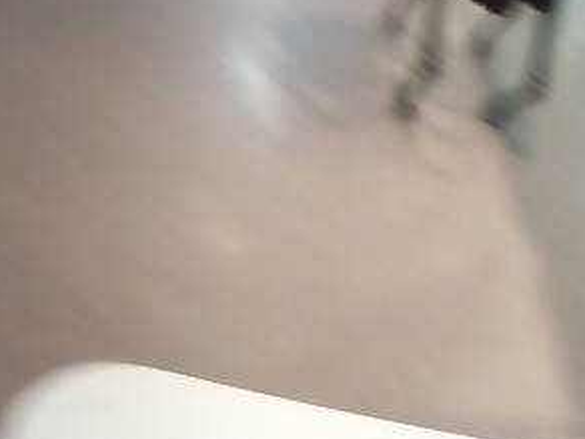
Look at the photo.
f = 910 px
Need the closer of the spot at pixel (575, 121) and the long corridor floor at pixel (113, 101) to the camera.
The long corridor floor at pixel (113, 101)
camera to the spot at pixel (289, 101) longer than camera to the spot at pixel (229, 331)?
Yes
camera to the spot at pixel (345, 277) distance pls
Approx. 1.59 metres
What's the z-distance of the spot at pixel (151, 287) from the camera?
Approx. 1.48 metres
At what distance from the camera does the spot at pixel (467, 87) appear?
Approx. 2.26 metres
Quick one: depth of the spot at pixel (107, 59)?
Approx. 2.02 metres
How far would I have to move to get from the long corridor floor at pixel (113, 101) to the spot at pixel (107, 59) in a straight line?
Approx. 0.18 metres
